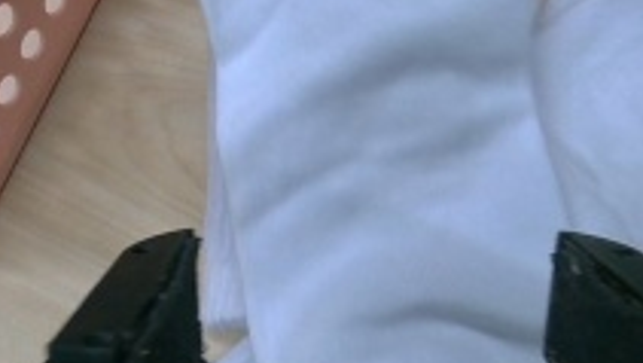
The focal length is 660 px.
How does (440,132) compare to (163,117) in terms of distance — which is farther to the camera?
(163,117)

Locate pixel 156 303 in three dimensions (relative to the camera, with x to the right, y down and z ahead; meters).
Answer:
(-0.019, 0.014, 0.076)

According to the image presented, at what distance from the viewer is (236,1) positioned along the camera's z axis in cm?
20.0

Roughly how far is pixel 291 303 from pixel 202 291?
1.21 inches

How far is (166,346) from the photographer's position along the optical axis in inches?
3.05

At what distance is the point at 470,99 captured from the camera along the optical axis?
18.8cm

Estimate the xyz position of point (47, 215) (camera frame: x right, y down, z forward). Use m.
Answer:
(-0.086, 0.011, 0.206)

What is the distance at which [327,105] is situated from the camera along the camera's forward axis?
0.608ft

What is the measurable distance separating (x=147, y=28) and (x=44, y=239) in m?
0.07

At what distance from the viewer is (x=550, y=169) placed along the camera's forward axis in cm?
18.3

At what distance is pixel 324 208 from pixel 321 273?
1.8 cm

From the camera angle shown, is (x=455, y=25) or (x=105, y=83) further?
(x=105, y=83)

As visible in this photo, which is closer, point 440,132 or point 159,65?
point 440,132

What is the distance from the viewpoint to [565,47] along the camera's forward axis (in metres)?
0.19

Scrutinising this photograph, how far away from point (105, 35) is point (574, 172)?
5.95 inches

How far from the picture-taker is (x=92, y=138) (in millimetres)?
211

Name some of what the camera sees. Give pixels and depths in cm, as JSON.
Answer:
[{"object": "white socks", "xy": [403, 178], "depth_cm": 18.6}]

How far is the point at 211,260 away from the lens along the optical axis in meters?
0.20
